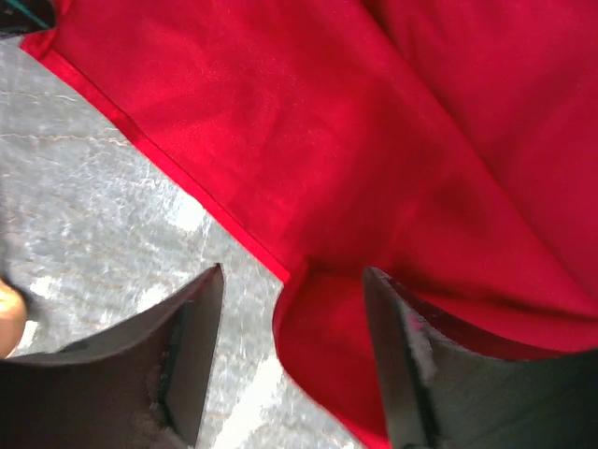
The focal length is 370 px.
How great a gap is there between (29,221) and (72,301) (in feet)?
0.186

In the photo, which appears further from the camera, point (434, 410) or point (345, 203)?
point (345, 203)

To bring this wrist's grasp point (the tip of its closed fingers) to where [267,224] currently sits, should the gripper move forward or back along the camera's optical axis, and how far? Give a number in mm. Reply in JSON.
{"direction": "forward", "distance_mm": 45}

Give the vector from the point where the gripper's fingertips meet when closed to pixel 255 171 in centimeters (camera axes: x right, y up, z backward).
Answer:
(-1.9, 4.8, -3.7)

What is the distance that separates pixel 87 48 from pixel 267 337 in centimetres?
18.2

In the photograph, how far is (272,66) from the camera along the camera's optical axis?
169 millimetres

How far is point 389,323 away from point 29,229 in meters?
0.225

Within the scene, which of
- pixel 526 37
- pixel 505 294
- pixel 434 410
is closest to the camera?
pixel 434 410

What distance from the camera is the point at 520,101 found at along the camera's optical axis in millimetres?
155

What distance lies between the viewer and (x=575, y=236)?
0.168 metres

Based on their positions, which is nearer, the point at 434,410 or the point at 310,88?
the point at 434,410

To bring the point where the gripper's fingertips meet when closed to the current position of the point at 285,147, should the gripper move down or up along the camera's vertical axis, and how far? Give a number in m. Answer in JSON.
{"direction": "up", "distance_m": 0.059}

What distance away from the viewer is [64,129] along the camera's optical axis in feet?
0.649

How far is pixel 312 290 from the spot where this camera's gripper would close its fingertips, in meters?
0.040

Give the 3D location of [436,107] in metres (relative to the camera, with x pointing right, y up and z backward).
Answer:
(0.062, 0.053, -0.162)

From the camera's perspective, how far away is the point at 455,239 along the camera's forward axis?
0.587 ft

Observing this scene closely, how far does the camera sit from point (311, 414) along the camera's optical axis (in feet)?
0.752

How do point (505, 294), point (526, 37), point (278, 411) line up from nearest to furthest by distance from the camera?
1. point (526, 37)
2. point (505, 294)
3. point (278, 411)

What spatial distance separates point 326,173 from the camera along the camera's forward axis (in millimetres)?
180

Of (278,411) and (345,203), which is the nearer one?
(345,203)

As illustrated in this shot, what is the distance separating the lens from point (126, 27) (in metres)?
0.175

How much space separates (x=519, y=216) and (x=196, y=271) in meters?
0.171

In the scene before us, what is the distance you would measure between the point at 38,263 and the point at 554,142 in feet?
0.959

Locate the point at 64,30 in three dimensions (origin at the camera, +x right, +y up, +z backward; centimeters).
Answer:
(-11.5, 9.7, -17.9)

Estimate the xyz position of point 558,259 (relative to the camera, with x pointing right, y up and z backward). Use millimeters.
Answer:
(125, -16, -172)

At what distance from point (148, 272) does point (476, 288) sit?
18.3 cm

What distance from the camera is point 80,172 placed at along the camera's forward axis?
20.4cm
